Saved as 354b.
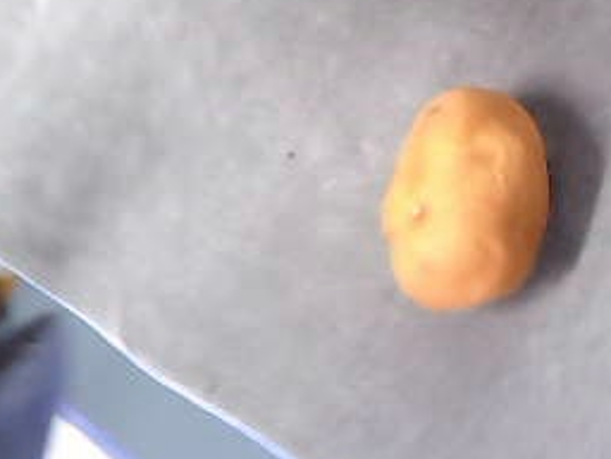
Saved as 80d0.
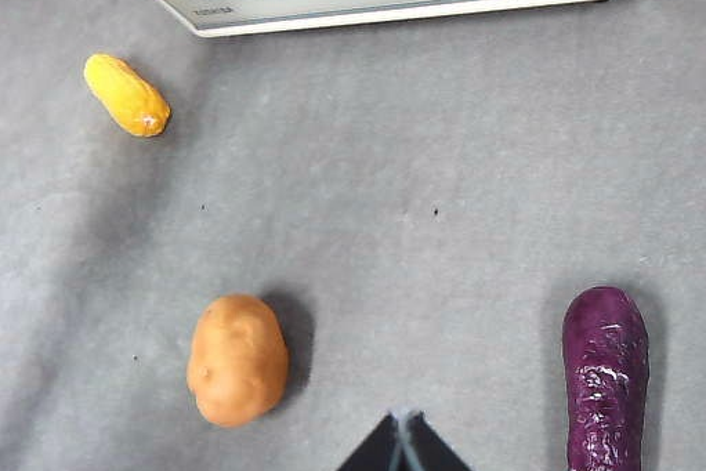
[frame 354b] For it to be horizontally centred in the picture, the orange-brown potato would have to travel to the left.
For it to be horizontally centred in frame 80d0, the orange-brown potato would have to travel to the right.
